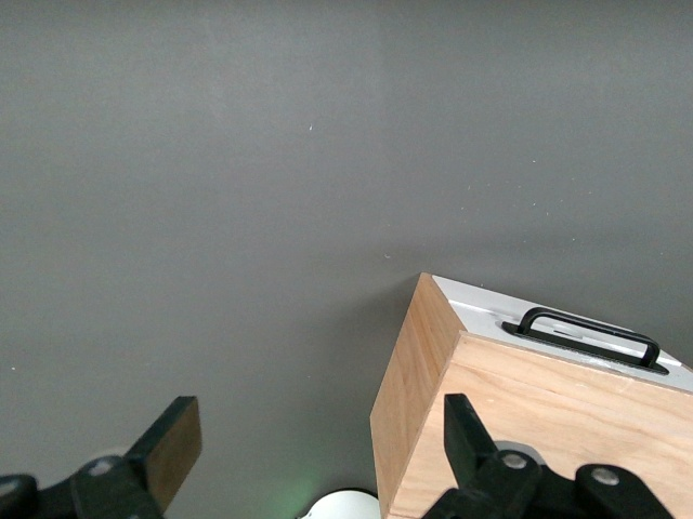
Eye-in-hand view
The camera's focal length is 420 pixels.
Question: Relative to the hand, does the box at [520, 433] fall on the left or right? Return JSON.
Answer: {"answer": "right"}

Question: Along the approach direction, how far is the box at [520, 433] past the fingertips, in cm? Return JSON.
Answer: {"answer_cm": 25.7}

